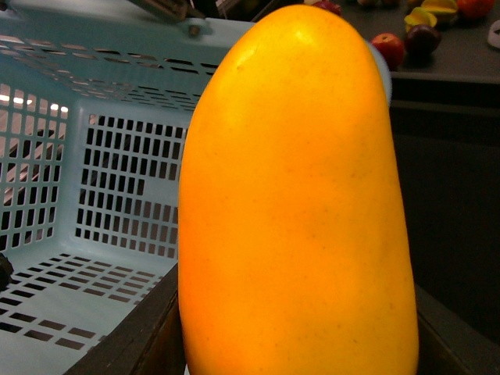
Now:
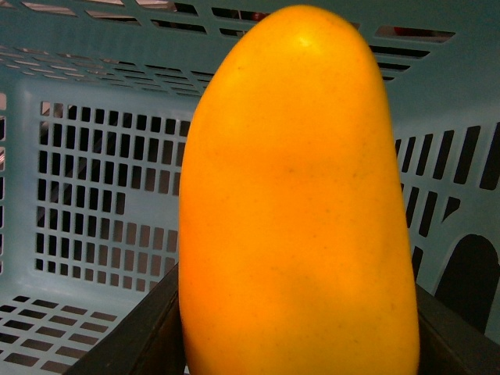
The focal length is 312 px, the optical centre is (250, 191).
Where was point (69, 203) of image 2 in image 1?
[103, 186]
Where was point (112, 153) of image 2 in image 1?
[137, 151]
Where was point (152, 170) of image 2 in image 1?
[165, 163]
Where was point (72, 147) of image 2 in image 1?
[109, 146]
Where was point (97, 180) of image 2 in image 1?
[125, 170]
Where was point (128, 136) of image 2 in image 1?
[149, 139]
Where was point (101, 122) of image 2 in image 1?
[130, 129]
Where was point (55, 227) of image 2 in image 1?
[92, 204]
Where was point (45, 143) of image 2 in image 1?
[90, 143]
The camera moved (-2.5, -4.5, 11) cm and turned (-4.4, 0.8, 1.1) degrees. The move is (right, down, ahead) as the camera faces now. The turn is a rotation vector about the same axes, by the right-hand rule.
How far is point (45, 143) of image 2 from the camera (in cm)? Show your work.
In image 1: (90, 143)
Lens distortion: small
Corrected for the turn = (90, 143) rotated by (4.4, -0.8, -1.1) degrees = (81, 121)
Disparity in x = 81 - 45 = 36 px
Pixels from centre = 81 - 250 = -169 px
Depth = (focal length * move right - pixels from centre * move ahead) / disparity = (312 * (-2.5) - (-169) * 11) / 36 = (-780 - (-1859)) / 36 = 1079 / 36 = 30.0 cm
